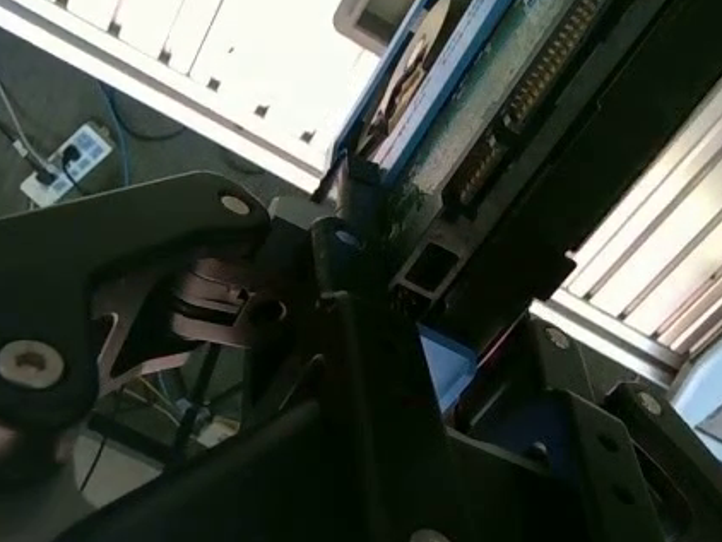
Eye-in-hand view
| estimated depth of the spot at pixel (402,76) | 18.6 cm |
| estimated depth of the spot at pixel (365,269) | 11.7 cm |
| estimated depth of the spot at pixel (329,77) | 50.5 cm |
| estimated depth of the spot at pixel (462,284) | 12.1 cm |
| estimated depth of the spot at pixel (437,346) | 12.3 cm |
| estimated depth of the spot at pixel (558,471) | 9.6 cm |
